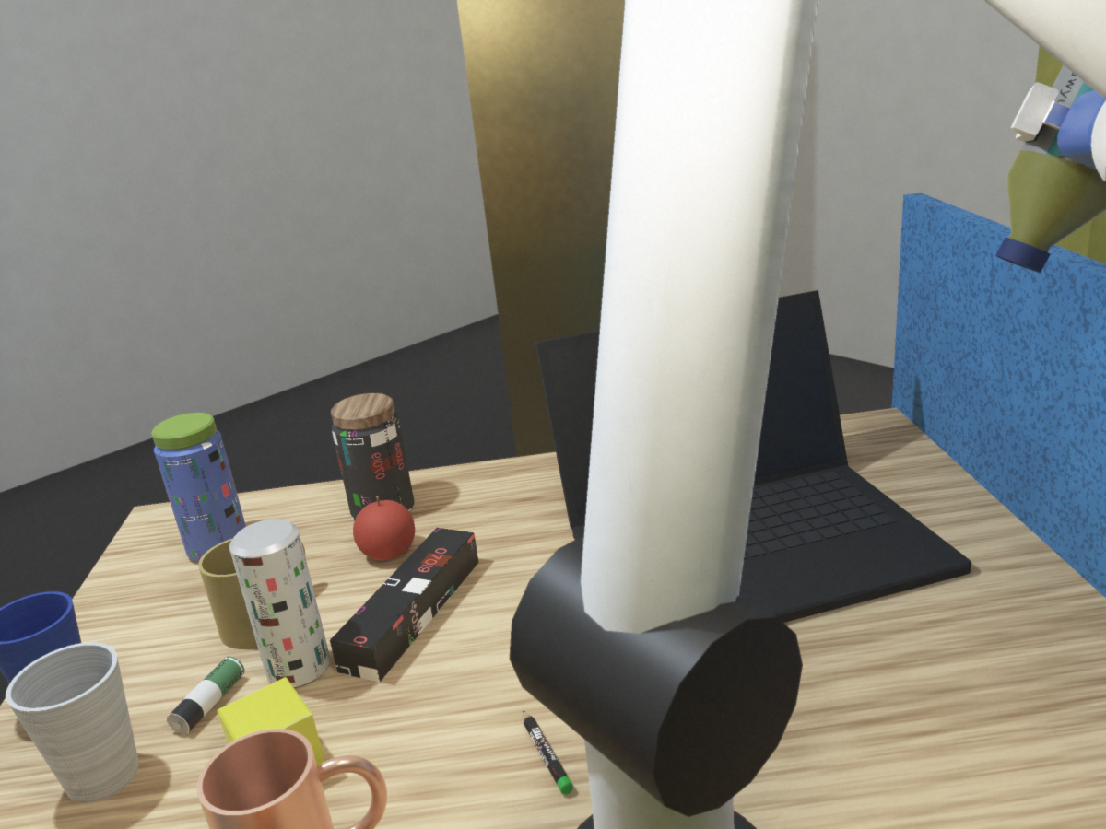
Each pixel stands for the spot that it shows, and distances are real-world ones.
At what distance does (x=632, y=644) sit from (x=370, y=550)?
52.9 cm

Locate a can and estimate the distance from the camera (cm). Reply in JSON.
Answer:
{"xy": [280, 601], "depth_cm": 71.2}

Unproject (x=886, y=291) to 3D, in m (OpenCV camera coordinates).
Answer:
(1.047, -0.387, 2.873)

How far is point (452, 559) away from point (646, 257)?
53.1cm

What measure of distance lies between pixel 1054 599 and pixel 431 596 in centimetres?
52.5

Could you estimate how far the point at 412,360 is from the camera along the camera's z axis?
11.391 feet

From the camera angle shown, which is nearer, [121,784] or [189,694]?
[121,784]

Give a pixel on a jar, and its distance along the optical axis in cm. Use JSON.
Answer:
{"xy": [198, 482], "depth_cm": 90.2}

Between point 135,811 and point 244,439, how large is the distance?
241.2 centimetres

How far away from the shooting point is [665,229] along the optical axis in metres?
0.360

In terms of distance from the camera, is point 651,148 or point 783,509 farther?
point 783,509

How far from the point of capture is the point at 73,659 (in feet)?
2.208

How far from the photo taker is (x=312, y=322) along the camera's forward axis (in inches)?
131.06

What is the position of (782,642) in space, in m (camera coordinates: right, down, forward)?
(0.106, 0.105, 0.423)

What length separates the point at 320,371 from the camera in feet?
11.147

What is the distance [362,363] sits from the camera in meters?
3.500

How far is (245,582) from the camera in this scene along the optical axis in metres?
0.707

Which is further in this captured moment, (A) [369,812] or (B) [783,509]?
(B) [783,509]

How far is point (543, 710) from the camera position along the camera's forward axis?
0.696 meters
